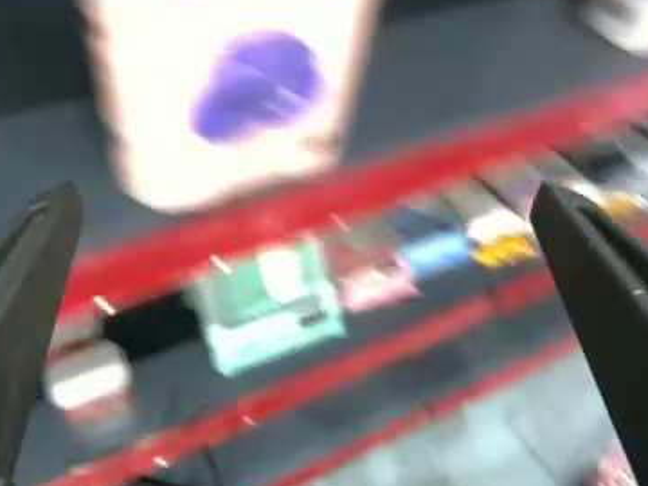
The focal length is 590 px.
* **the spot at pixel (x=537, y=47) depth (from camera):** 0.536 m
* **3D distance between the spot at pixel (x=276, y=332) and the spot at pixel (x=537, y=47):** 0.434 m
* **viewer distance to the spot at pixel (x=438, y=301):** 0.873 m
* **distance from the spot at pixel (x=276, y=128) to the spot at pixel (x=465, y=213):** 0.623 m
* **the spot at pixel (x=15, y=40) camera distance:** 0.445 m
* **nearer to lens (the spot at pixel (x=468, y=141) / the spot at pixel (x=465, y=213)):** the spot at pixel (x=468, y=141)
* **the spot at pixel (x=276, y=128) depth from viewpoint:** 0.350 m
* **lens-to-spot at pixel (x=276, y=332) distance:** 0.751 m
